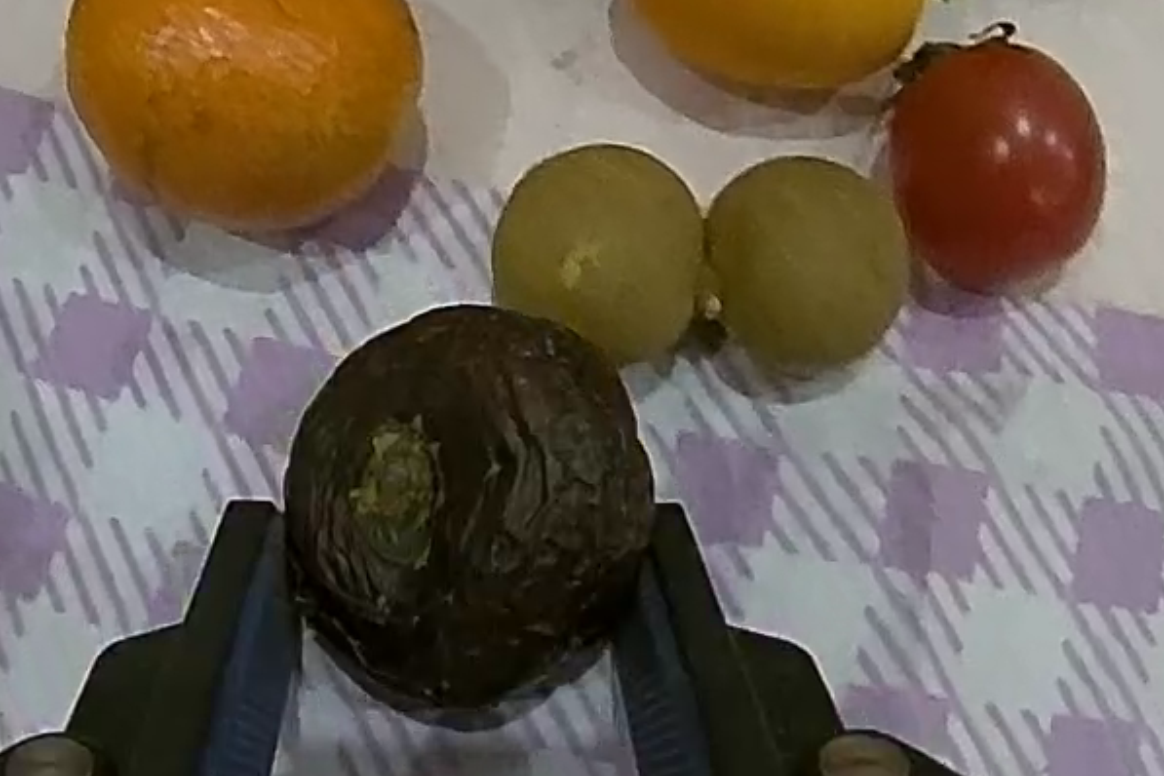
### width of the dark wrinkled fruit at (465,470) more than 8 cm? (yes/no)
No.

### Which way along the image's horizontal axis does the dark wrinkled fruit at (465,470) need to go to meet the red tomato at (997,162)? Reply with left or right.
Right.

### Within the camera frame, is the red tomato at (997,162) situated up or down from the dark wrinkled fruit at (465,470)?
Up.

